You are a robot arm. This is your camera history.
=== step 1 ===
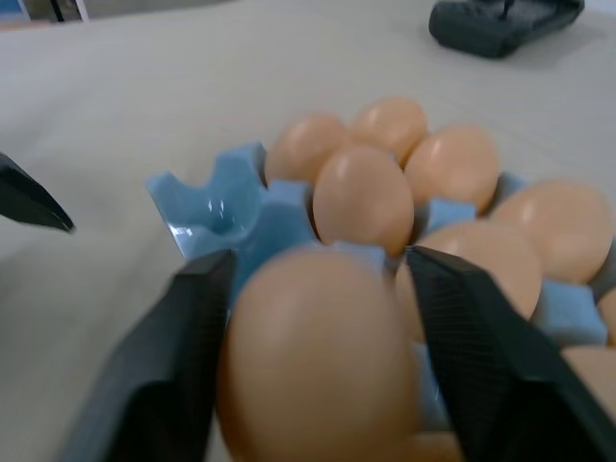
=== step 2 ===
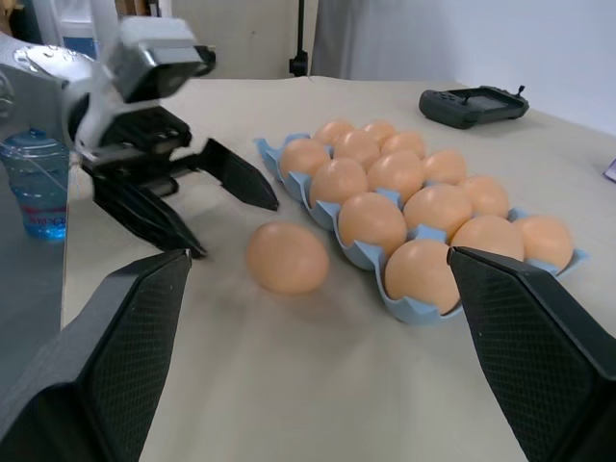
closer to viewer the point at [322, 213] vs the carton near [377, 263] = carton near [377, 263]
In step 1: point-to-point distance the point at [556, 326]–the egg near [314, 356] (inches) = 4
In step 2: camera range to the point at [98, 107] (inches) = 9
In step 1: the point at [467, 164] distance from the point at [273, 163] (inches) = 3
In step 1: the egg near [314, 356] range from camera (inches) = 3
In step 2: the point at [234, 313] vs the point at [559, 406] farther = point at [234, 313]
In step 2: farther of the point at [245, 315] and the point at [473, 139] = point at [473, 139]
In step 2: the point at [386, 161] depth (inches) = 11
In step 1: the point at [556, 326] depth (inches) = 5
